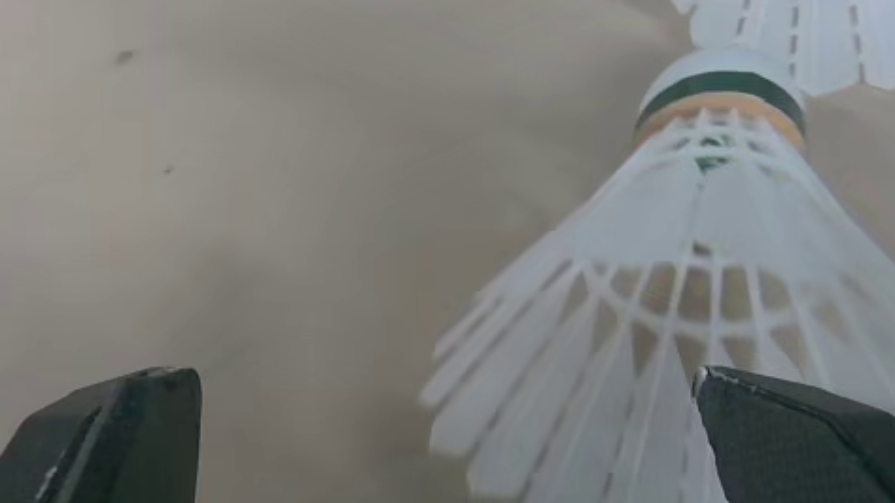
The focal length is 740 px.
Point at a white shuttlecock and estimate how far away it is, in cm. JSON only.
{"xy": [712, 190], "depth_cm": 11.8}
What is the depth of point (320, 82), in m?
0.142
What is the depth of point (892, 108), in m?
0.123
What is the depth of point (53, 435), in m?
0.070
